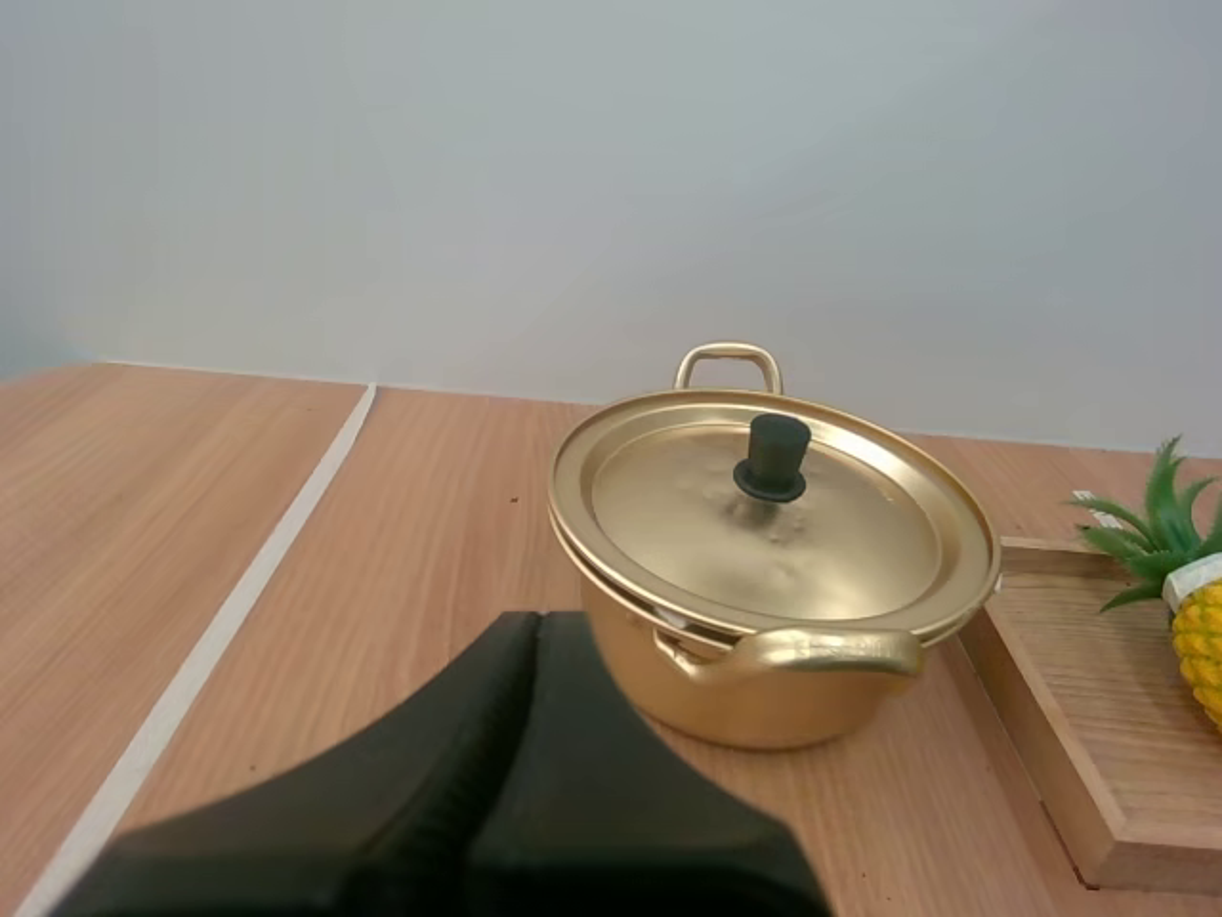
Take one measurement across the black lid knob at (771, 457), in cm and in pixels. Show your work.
Real size ≈ 3.2 cm
Edge pixels: (767, 499), (776, 413)
Apparent size = √((776 - 767)² + (499 - 413)²) = 86 px
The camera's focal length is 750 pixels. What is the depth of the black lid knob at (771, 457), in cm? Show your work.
Depth = focal length · real size / apparent size = 750 · 3.2 / 86 = 27.9 cm
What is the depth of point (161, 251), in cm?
45.2
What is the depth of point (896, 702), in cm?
30.1
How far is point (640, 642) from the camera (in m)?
0.248
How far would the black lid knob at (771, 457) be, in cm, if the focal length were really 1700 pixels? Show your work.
Depth = focal length · real size / apparent size = 1700 · 3.2 / 86 = 63.3 cm
